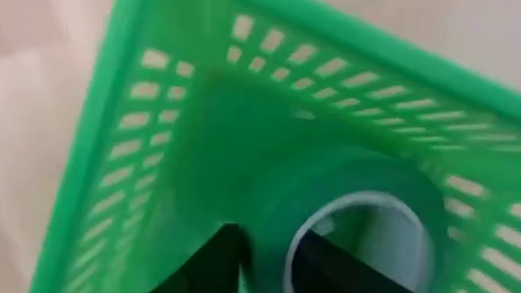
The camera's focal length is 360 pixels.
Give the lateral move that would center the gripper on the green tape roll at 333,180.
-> right 17 millimeters
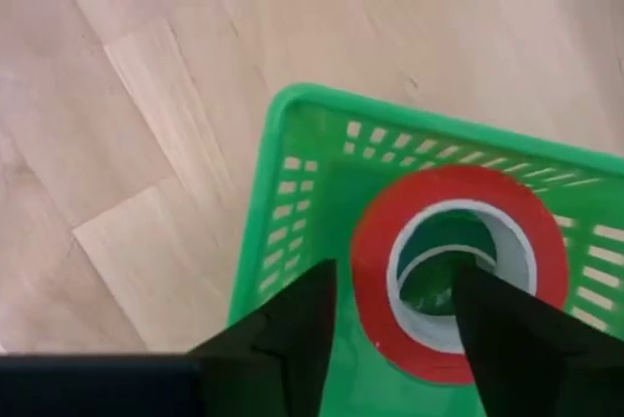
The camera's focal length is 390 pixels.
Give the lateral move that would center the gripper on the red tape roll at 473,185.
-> right 17 millimeters
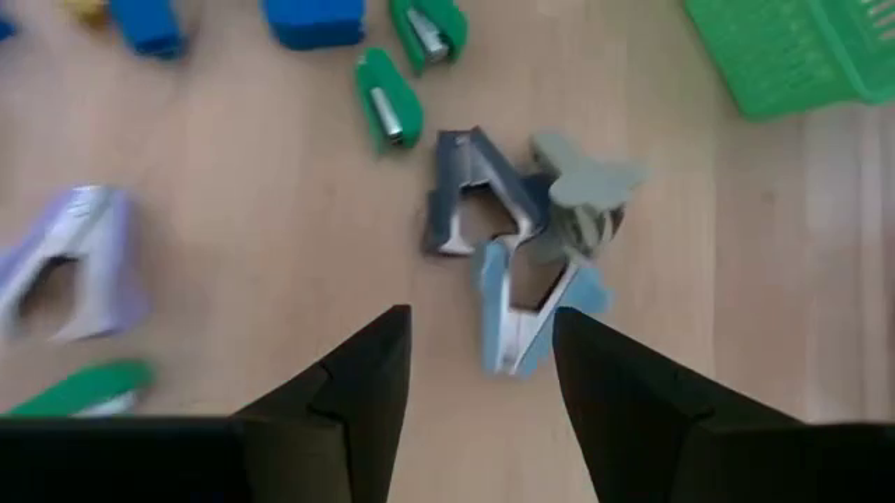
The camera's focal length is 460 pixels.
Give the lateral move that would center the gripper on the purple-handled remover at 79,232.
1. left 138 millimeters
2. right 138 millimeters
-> 1
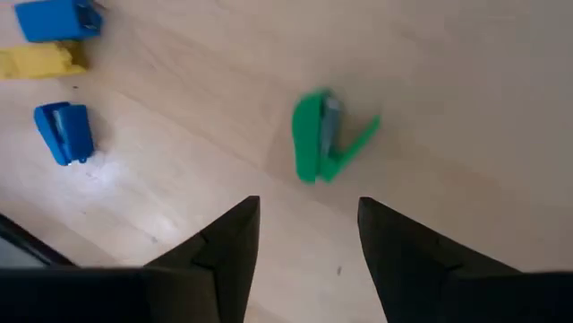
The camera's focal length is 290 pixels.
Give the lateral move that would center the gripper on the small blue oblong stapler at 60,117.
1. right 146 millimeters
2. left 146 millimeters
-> 2
